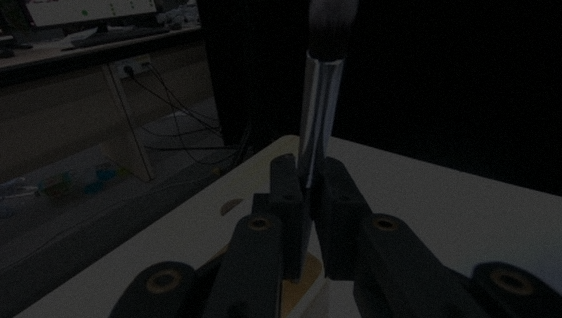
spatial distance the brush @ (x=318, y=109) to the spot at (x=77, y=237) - 162.2 cm
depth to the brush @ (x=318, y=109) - 7.7 cm
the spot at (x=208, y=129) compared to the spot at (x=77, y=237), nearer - the spot at (x=77, y=237)
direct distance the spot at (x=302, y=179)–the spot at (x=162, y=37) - 106.6 cm
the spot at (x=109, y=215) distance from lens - 145.2 cm
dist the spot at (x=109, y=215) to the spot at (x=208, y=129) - 83.0 cm
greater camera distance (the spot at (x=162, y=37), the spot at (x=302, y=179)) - the spot at (x=162, y=37)
